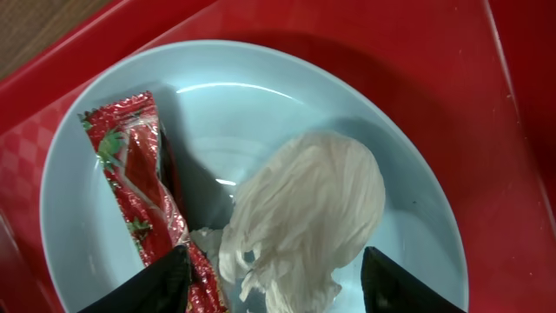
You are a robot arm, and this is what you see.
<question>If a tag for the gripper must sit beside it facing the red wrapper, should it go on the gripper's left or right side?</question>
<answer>left</answer>
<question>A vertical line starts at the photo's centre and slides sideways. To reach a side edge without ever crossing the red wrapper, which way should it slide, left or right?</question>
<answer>right</answer>
